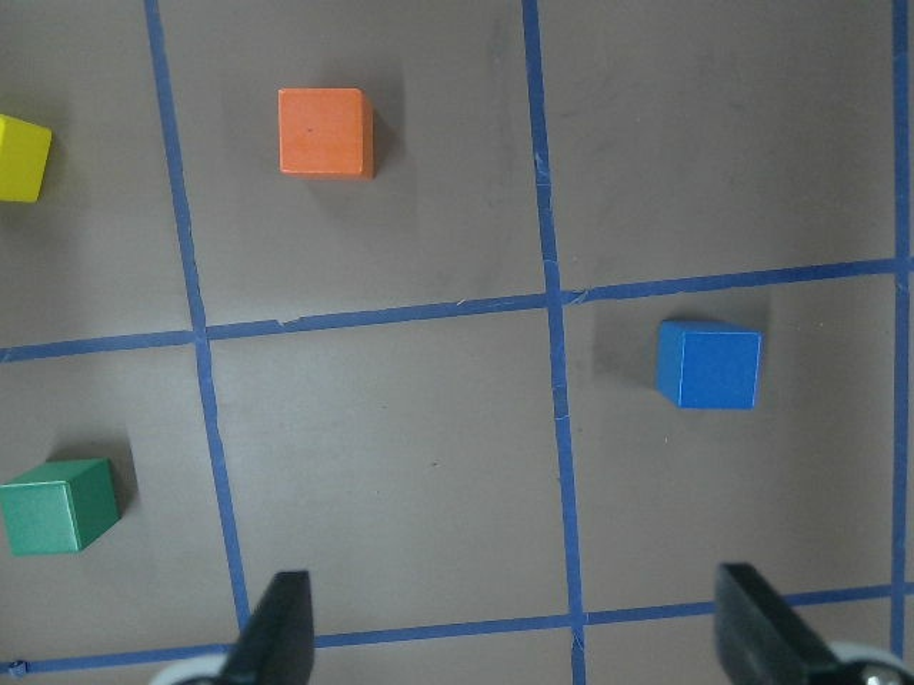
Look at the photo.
Does the green block near (x=59, y=505) have to be shifted right or left in the frame to come in line with the gripper?
A) left
B) right

B) right

With the green block near (x=59, y=505) as reference, select right or left: where is the blue block near (x=709, y=360) in the image?
A) left
B) right

B) right

Could you check if the blue block near (x=709, y=360) is to the left or right of the yellow block near (x=23, y=141) in this image?
A) left
B) right

B) right

